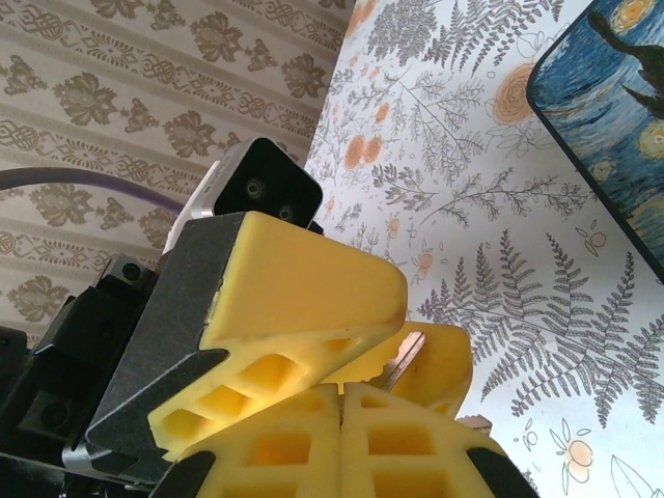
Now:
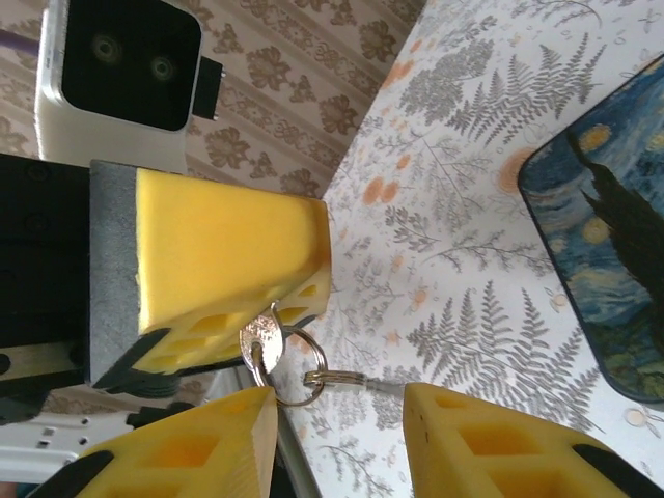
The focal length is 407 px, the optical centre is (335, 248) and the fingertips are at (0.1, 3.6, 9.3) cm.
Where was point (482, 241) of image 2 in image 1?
[488, 185]
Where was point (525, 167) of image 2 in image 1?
[535, 77]
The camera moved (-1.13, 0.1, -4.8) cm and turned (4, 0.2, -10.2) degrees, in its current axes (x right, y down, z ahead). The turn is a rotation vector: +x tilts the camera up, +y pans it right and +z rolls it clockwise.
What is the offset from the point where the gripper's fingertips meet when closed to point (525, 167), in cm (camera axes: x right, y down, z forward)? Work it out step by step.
In image 1: (535, 77)
Lens distortion: small
Without the rotation = (535, 77) rotated by (-4, -0.2, 10.2) degrees = (553, 146)
Parallax in x = 553 − 525 = 28 px
Pixels from centre = 553 − 335 = 218 px
Depth = (focal length × move right − pixels from centre × move ahead) ÷ parallax = (407 × (-1.13) − 218 × (-4.8)) ÷ 28 = (-459.91 − (-1046.4)) ÷ 28 = 586.49 ÷ 28 = 20.9 cm
Right of the camera = (x − centre x) × depth ÷ focal length = (525 − 335) × 20.9 ÷ 407 = 9.8 cm
Down from the camera = (y − centre y) × depth ÷ focal length = (167 − 248) × 20.9 ÷ 407 = -4.2 cm
Offset = (right, down, depth) − fingertips = (9.8, -4.2, 20.9) − (0.1, 3.6, 9.3) = (9.7, -7.8, 11.6) cm
Between the fingers? no
